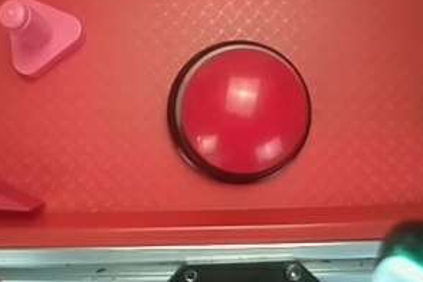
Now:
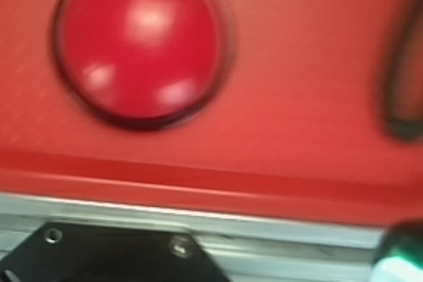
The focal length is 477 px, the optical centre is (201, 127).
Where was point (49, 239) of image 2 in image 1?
[188, 279]
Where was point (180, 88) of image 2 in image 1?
[275, 144]
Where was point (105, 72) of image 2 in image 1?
[214, 140]
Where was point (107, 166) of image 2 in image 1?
[223, 215]
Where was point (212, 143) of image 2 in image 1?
[304, 185]
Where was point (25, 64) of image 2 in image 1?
[148, 141]
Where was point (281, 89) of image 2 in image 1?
[355, 135]
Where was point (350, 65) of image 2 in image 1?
[409, 106]
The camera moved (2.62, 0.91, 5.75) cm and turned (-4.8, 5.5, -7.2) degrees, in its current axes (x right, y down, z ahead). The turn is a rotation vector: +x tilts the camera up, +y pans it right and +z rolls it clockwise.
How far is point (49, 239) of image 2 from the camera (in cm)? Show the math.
Same point in image 1: (188, 279)
Lens distortion: small
With the camera's turn undone = (188, 279) rotated by (4.8, -5.5, 7.2) degrees = (127, 232)
Parallax in x = 127 - 49 = 78 px
Pixels from centre = 127 - 201 = -74 px
Depth = (focal length * move right - pixels from centre * move ahead) / parallax = (477 * 2.62 - (-74) * 5.75) / 78 = (1249.74 - (-425.5)) / 78 = 1675.24 / 78 = 21.5 cm
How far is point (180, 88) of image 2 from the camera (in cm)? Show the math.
Same point in image 1: (275, 144)
Lens distortion: small
With the camera's turn undone = (275, 144) rotated by (4.8, -5.5, 7.2) degrees = (229, 110)
Parallax in x = 229 - 180 = 49 px
Pixels from centre = 229 - 201 = 28 px
Depth = (focal length * move right - pixels from centre * move ahead) / parallax = (477 * 2.62 - 28 * 5.75) / 49 = (1249.74 - 161) / 49 = 1088.74 / 49 = 22.2 cm
